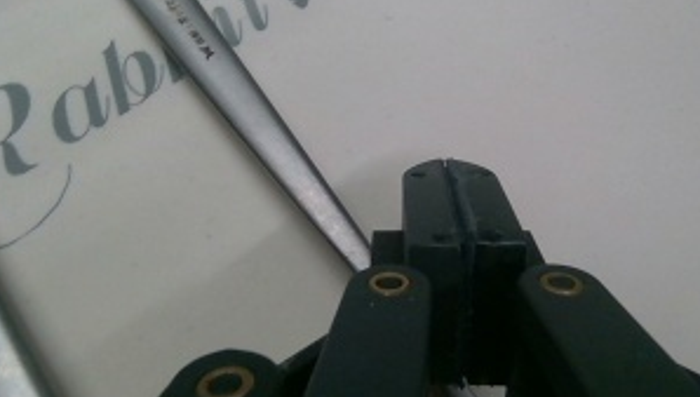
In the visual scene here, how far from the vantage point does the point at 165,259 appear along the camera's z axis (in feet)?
0.346

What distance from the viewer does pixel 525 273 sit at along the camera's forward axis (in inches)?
2.94

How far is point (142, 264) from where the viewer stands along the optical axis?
4.12 inches

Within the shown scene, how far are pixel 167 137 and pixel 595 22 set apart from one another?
0.119 metres

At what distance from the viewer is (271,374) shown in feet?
0.197

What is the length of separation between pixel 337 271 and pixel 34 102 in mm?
74

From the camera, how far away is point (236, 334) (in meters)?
0.102

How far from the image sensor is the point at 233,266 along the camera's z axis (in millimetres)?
106

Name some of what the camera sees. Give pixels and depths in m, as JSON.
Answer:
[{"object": "fork handle", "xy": [247, 102], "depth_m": 0.119}]

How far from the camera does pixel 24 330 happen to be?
9.5 cm

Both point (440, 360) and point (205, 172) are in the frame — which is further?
point (205, 172)

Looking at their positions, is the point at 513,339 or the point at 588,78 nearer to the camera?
the point at 513,339

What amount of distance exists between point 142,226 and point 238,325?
0.093ft

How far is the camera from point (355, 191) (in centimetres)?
11.5

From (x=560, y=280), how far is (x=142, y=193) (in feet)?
0.274

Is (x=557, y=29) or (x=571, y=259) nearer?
(x=571, y=259)

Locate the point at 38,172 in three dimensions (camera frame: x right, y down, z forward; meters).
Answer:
(-0.063, -0.005, 0.108)

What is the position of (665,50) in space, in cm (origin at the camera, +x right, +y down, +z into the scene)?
(9.2, -4.3, 14.0)
